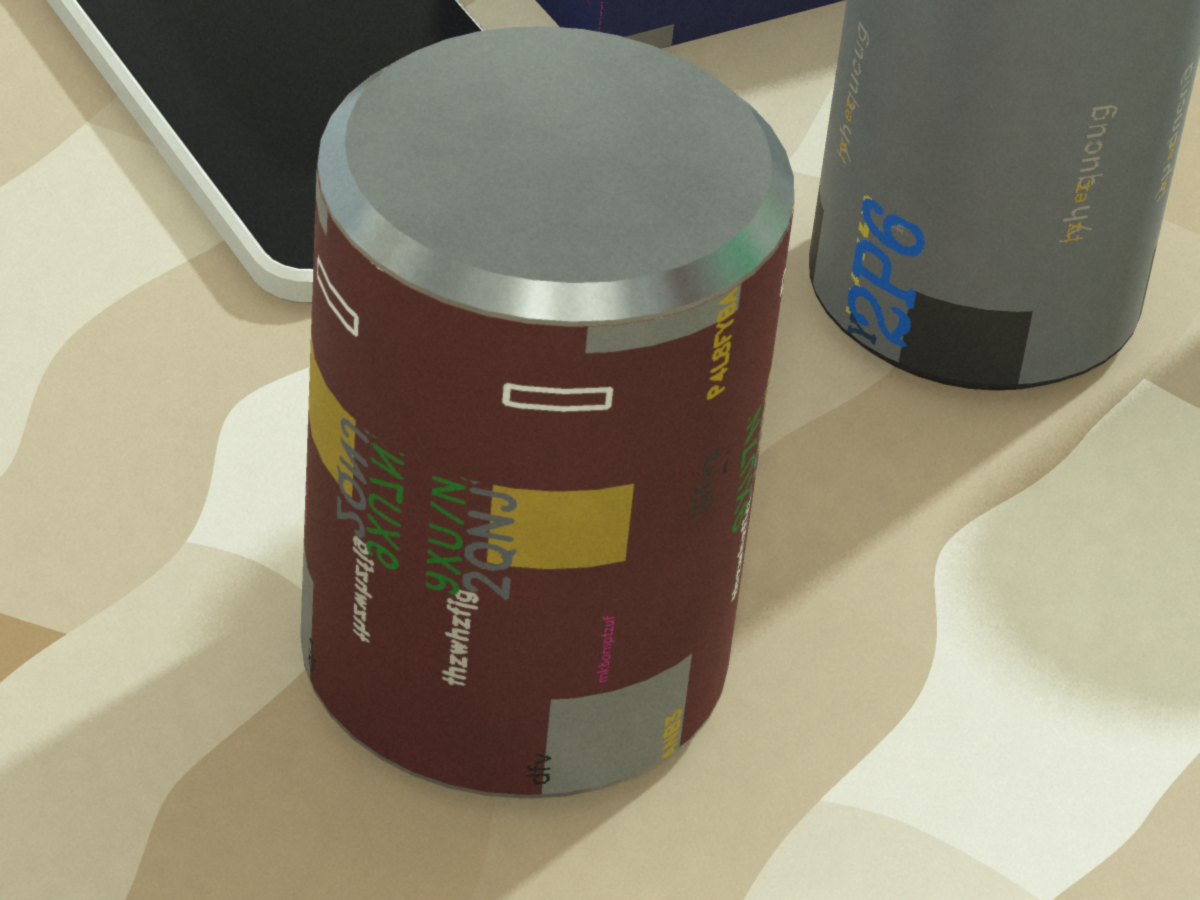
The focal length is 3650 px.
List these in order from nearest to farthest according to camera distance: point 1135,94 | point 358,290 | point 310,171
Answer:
point 358,290
point 1135,94
point 310,171

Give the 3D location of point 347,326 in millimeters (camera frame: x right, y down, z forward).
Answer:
(-39, -19, 559)

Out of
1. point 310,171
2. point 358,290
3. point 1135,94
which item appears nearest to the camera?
point 358,290

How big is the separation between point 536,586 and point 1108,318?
168mm

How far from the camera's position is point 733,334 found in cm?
55.6

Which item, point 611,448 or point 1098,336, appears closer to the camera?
point 611,448

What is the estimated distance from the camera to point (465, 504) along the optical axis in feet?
1.85

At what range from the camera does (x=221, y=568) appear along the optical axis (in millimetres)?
646

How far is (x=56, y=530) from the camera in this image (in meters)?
0.65

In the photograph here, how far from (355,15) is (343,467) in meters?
0.21

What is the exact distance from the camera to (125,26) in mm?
754

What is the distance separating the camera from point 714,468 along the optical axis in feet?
1.88

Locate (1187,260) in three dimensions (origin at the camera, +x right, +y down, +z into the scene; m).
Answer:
(0.118, -0.038, 0.736)

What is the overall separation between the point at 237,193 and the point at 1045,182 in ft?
0.53

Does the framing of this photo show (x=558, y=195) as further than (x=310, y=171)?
No

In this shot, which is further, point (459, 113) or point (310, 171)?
point (310, 171)

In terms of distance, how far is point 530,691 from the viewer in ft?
1.93

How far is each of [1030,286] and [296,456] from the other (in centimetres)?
14.0

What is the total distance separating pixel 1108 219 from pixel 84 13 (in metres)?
0.22

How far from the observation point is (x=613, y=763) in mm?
605

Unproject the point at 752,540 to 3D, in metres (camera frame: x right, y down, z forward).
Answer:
(0.028, 0.016, 0.663)

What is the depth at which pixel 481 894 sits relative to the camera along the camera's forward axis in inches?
23.36

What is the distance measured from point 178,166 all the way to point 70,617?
12.6 centimetres
